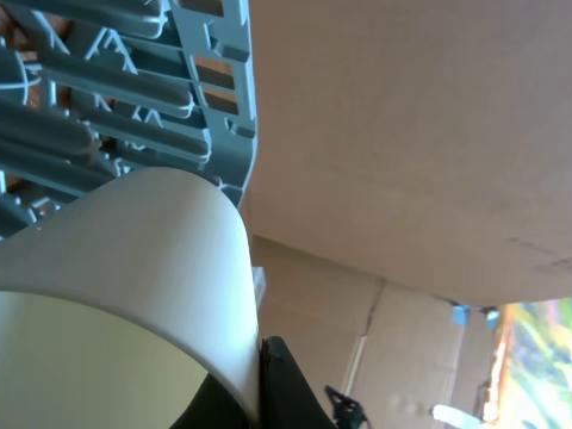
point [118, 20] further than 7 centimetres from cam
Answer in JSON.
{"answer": true}
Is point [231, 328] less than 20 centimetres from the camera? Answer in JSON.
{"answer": true}
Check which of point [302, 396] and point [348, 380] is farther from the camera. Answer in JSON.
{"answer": "point [348, 380]"}
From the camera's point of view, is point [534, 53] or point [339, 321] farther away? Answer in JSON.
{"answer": "point [339, 321]"}
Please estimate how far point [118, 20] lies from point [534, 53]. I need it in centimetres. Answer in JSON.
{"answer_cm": 36.8}
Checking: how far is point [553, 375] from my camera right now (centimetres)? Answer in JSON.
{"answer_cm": 128.8}
